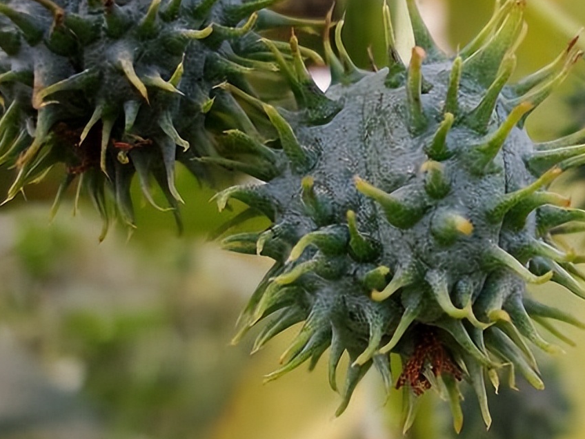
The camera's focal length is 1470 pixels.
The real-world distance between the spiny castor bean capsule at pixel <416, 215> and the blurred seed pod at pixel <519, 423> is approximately 5.7 centimetres.
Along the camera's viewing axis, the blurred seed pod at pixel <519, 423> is 14.8 centimetres out.
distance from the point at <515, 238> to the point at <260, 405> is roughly 7.3 centimetres
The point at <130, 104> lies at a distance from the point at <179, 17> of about 0.7 centimetres.
